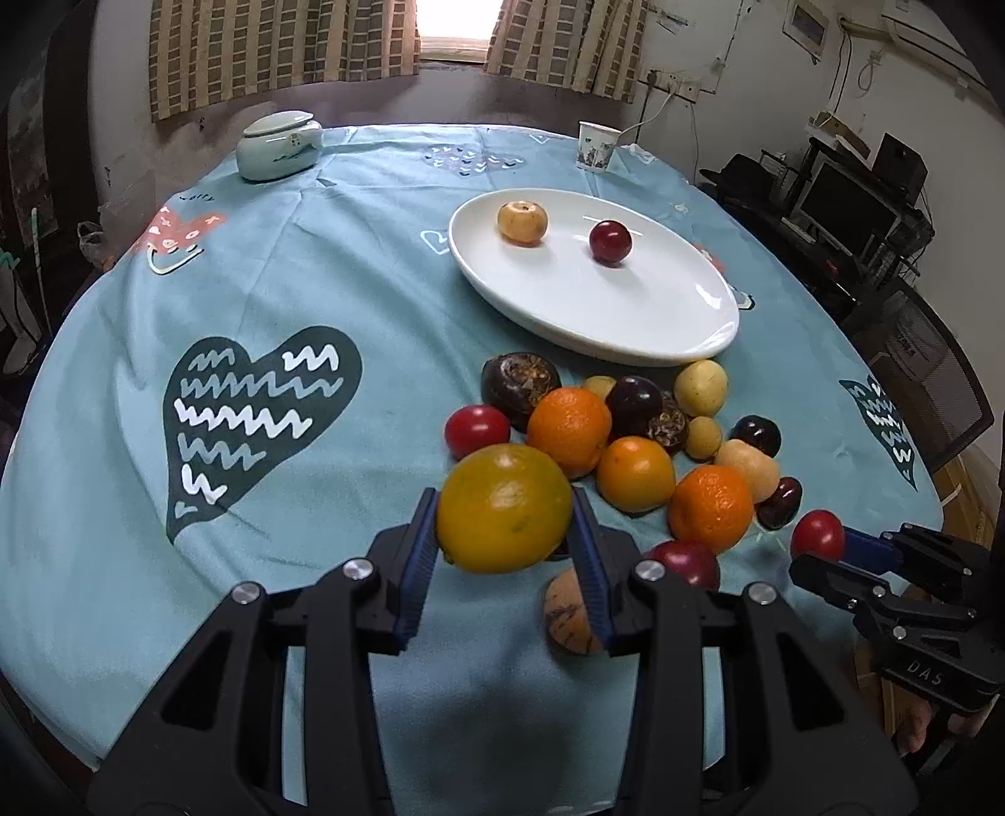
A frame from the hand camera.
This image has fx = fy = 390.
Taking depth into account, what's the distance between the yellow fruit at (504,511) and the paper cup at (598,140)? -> The actual distance between the yellow fruit at (504,511) and the paper cup at (598,140) is close to 25.0 in.
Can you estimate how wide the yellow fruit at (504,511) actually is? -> The width of the yellow fruit at (504,511) is 1.5 in.
